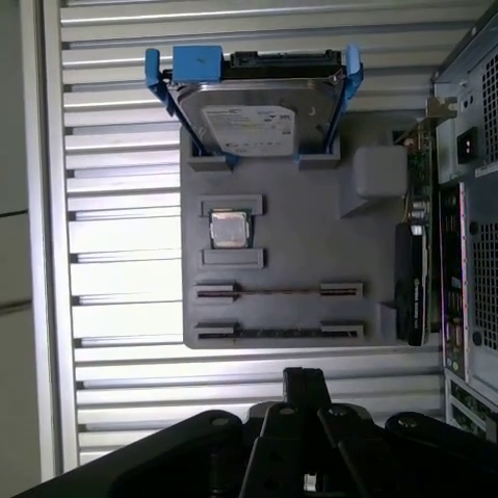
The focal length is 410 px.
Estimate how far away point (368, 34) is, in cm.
37.3
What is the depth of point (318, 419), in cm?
11.5
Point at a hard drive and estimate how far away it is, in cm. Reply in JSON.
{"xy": [247, 104], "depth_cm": 24.4}
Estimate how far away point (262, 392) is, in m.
0.374
